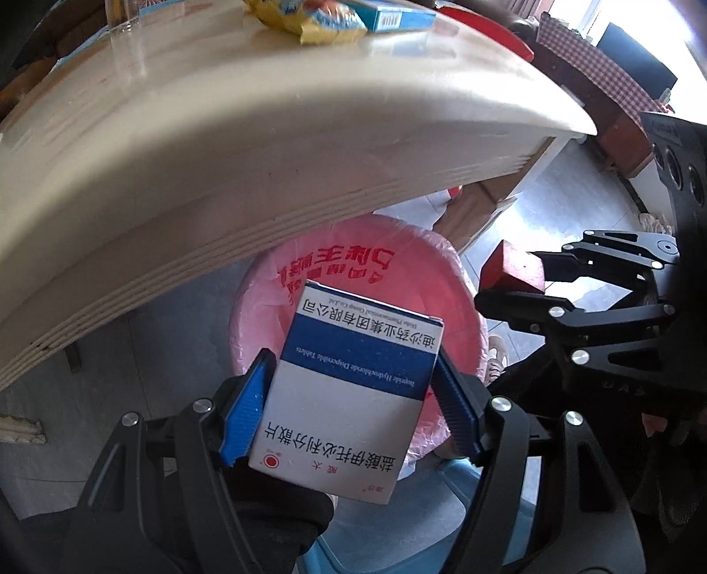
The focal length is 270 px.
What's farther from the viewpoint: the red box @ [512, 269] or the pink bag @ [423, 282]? pink bag
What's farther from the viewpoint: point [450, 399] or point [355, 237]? point [355, 237]
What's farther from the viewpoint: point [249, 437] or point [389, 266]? point [389, 266]
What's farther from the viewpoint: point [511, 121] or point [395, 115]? point [511, 121]
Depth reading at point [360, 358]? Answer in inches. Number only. 4.1
